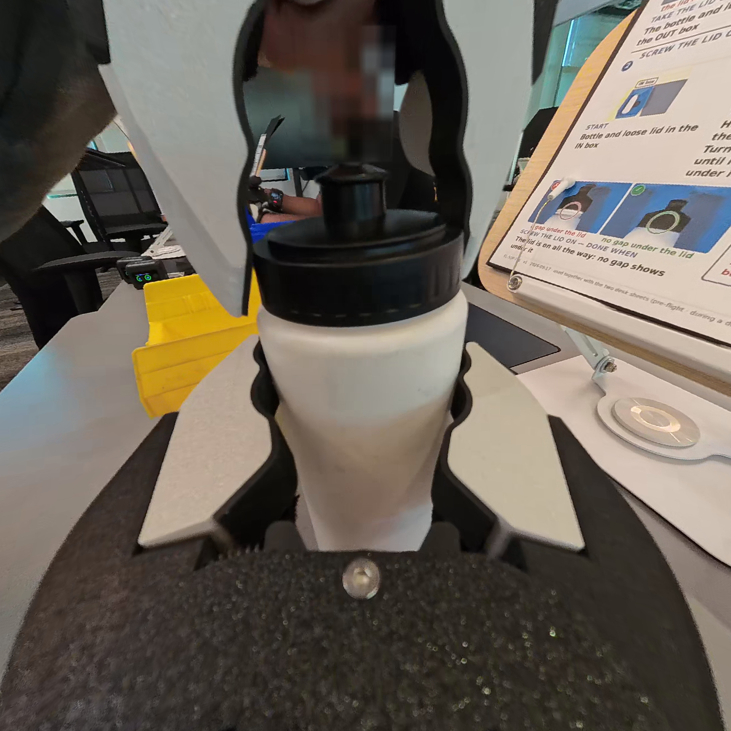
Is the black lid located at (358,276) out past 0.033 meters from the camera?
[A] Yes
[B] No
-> A
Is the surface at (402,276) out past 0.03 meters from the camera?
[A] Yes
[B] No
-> A
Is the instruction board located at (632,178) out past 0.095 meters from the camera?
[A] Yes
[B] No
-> A
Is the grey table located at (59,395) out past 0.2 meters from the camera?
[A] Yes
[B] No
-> A
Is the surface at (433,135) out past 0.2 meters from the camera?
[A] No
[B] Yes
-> A
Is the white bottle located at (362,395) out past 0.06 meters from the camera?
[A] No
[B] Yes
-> B
